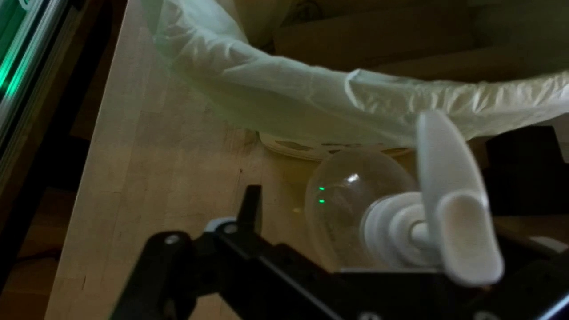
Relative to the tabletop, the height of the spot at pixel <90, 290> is 0 cm.
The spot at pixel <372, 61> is 10 cm above the tabletop.
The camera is 34 cm above the tabletop.
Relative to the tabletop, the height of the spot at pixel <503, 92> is 21 cm.
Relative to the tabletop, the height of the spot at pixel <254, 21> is 11 cm.
